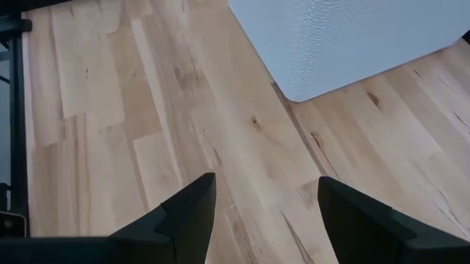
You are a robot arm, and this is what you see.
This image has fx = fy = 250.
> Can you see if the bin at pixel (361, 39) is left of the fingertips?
No
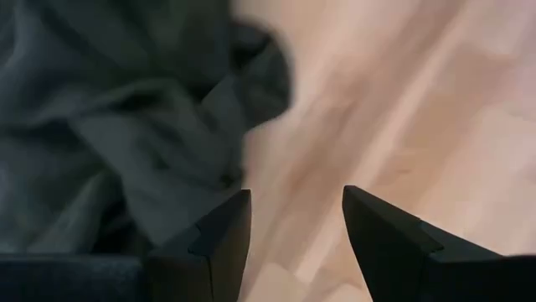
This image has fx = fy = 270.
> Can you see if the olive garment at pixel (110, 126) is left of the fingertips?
Yes
